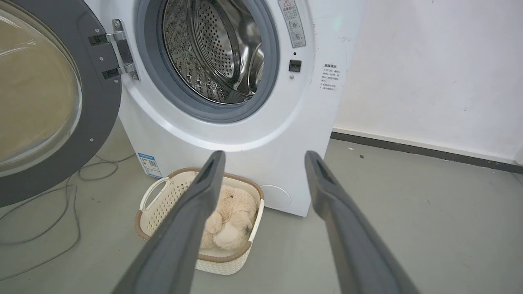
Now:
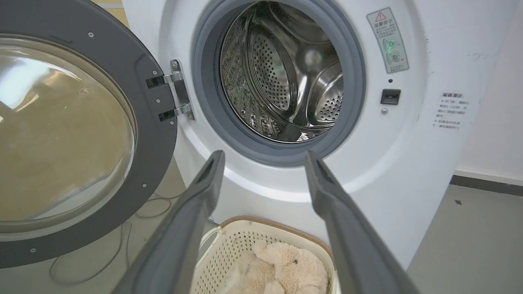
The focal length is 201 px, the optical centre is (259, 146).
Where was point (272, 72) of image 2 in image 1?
[217, 39]
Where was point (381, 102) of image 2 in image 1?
[289, 69]
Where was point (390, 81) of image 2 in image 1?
[294, 53]
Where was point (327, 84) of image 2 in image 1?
[263, 55]
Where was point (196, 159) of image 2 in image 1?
[141, 117]
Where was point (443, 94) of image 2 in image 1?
[325, 65]
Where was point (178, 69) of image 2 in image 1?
[120, 29]
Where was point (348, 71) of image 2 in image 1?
[266, 44]
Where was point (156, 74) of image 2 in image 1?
[99, 32]
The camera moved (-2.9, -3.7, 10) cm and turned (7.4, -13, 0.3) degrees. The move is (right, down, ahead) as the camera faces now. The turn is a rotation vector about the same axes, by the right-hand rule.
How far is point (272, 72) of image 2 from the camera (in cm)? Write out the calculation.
Same point in image 1: (217, 39)
Lens distortion: small
Corrected for the turn = (217, 39) rotated by (-7.4, 13, -0.3) degrees = (264, 72)
Shift in x = 264 − 272 = -8 px, too small to triangulate
Depth ≈ 69.7 cm
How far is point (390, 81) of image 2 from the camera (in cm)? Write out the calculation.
Same point in image 1: (294, 53)
Lens distortion: small
Corrected for the turn = (294, 53) rotated by (-7.4, 13, -0.3) degrees = (340, 78)
Shift in x = 340 − 390 = -50 px
Pixels from centre = 340 − 259 = 81 px
Depth = (focal length × move right − pixels from centre × move ahead) ÷ shift = (201 × (-2.9) − 81 × 10) ÷ (-50) = (-582.9 − 810) ÷ (-50) = -1392.9 ÷ (-50) = 27.9 cm
